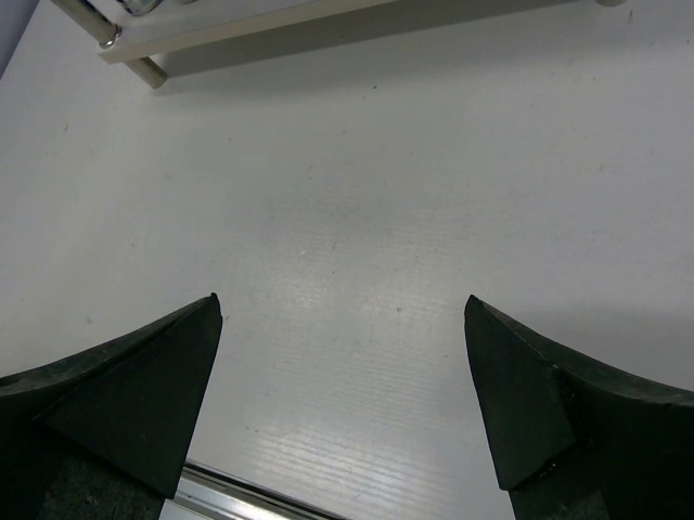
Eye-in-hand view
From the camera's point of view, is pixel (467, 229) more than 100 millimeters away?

Yes

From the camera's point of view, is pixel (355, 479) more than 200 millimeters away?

Yes

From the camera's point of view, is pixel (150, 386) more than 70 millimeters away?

Yes

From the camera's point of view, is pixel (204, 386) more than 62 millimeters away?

Yes

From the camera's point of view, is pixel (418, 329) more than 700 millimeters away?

No

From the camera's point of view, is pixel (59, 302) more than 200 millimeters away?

Yes

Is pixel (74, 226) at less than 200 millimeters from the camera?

No

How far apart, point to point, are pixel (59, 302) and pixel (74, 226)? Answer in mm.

86 millimeters

